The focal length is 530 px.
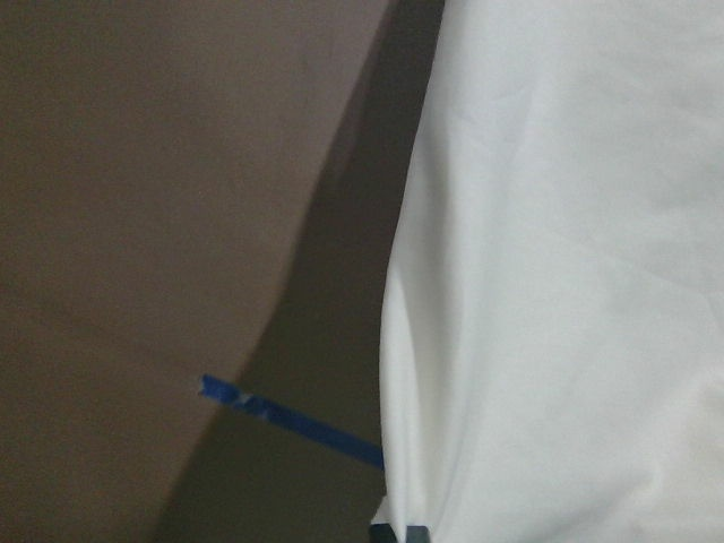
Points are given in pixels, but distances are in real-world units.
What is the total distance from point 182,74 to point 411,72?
0.114m

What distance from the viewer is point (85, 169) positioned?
0.838 feet

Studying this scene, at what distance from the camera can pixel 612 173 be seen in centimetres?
27.1

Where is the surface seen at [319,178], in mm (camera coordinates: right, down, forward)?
(-22, -50, 271)

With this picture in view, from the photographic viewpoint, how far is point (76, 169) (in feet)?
0.835

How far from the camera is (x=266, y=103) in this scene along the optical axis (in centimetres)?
26.3

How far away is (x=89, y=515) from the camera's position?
278mm

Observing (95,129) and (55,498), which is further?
(55,498)

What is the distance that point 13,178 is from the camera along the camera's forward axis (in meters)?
0.251

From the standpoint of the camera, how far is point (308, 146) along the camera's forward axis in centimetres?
26.9

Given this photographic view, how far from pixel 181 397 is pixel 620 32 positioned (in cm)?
29.6

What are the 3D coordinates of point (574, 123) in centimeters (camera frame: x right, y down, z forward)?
(10.7, -7.6, 26.6)

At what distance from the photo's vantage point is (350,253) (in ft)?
0.914

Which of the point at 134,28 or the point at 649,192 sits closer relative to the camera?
the point at 134,28

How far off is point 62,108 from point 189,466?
0.192m

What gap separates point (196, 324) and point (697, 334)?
0.265 m

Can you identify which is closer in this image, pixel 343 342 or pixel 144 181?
pixel 144 181

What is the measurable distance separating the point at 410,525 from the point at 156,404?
168 millimetres

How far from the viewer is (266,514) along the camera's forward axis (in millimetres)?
290

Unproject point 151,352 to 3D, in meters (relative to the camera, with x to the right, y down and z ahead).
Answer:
(-0.109, 0.040, 0.270)

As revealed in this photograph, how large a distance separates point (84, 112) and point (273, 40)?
0.320ft
